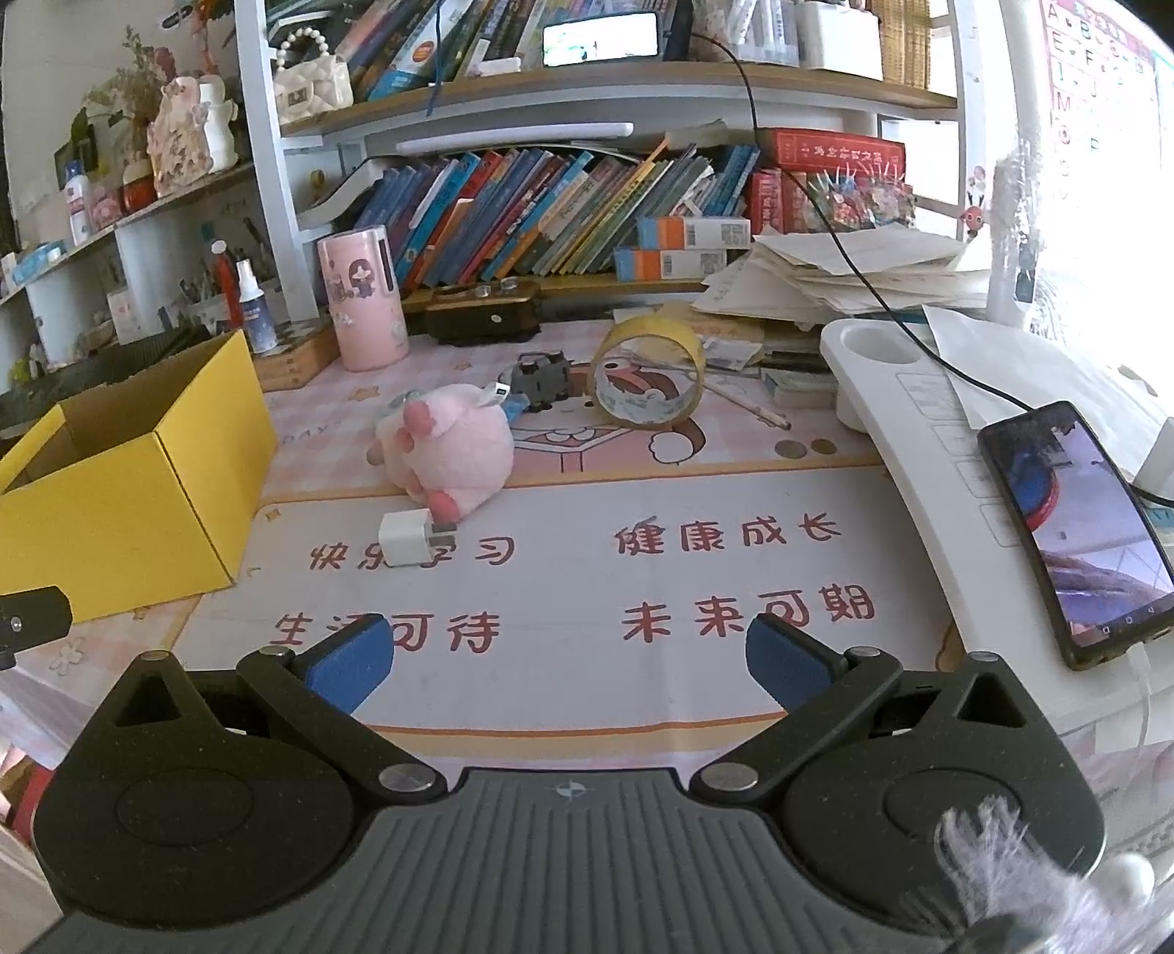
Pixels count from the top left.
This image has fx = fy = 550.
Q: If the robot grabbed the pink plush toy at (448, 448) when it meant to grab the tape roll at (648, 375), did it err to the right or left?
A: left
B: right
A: A
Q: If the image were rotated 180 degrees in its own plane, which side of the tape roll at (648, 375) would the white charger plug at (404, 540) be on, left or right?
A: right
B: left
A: A
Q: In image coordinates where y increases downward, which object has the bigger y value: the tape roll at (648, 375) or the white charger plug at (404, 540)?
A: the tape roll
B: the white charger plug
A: B
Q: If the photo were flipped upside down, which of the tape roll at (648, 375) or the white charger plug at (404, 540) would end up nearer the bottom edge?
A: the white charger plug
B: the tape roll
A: B
